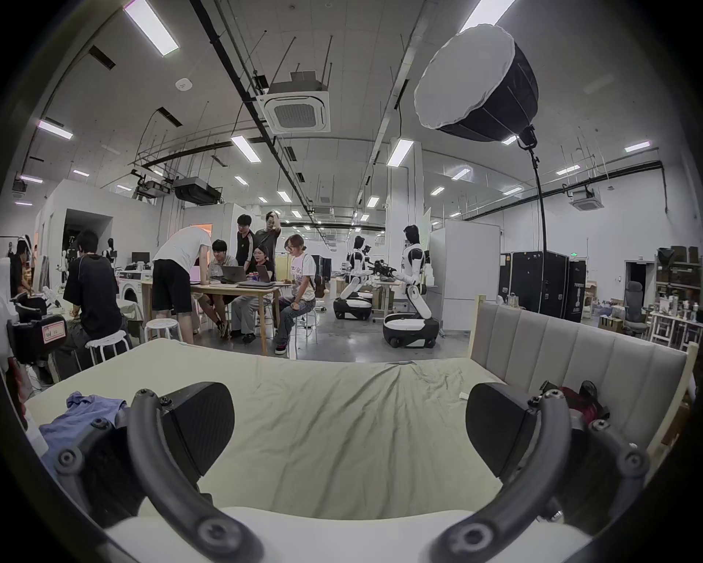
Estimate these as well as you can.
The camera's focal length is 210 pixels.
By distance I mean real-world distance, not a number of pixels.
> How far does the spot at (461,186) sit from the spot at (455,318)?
6.34 m
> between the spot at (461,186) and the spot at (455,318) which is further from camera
The spot at (461,186)
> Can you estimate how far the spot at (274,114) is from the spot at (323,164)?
4.87 m
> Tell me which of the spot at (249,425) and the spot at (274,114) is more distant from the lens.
The spot at (274,114)
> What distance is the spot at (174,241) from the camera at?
1.43 m
